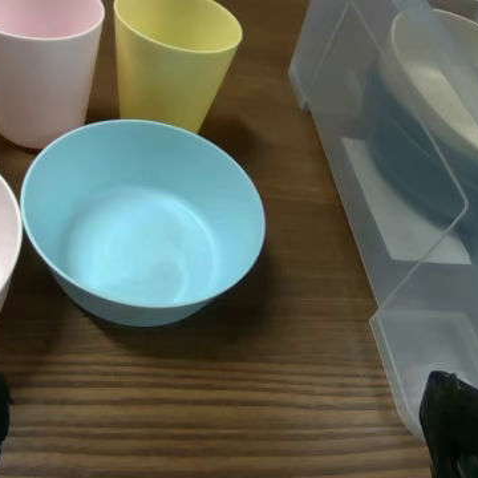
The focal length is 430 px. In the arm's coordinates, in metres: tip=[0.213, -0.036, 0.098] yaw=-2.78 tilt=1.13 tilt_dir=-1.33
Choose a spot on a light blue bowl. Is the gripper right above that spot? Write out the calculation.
Light blue bowl: at (144, 207)
Where the gripper would land: (147, 476)
Gap right in the image ≈ -0.017 m
Gap up in the image ≈ 0.147 m
Image right, in the arm's axes = (cos(yaw), sin(yaw)) = (cos(-2.78), sin(-2.78)) = (-0.935, -0.354)
Image up, in the arm's axes = (-sin(yaw), cos(yaw)) = (0.354, -0.935)
Move = gap right × image right + gap up × image up = -0.017 × (-0.935, -0.354) + 0.147 × (0.354, -0.935) = (0.068, -0.131) m
New position = tip + move = (0.213, -0.036) + (0.068, -0.131) = (0.281, -0.167) m
Length of the move = √(0.068² + (-0.131)²) = 0.148 m
Lined up (within 0.02 m)? 0.148 ≥ 0.02, so no
